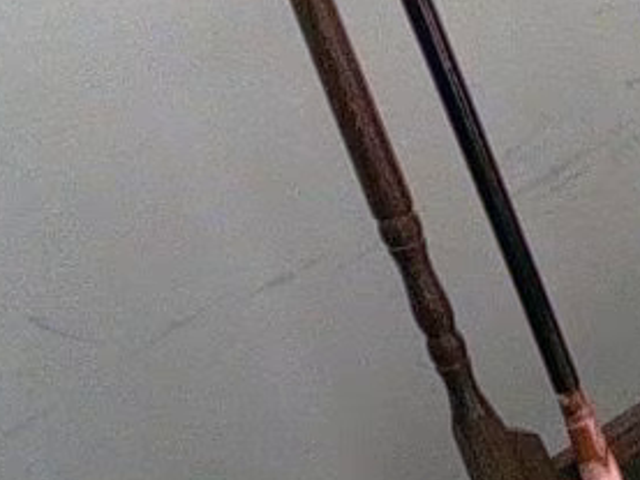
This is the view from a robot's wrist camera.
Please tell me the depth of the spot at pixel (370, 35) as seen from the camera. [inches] 16.6 in
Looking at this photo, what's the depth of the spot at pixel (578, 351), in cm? 46.2 cm
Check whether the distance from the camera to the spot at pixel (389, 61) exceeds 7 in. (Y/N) Y
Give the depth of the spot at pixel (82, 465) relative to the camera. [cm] 40.0 cm
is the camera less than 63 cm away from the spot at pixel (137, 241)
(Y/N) Y
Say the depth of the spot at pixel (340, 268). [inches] 16.8 in
